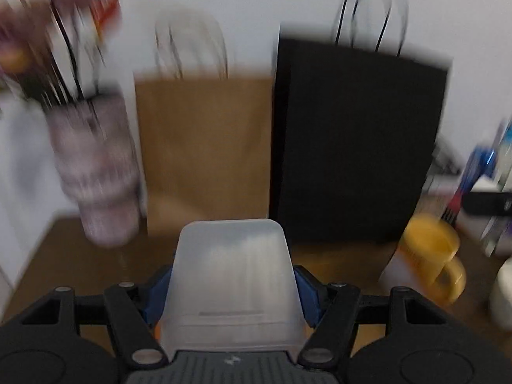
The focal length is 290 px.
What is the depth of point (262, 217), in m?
0.467
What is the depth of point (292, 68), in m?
0.332
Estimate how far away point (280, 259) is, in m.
0.134
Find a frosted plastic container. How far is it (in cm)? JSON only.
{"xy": [231, 297], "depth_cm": 11.6}
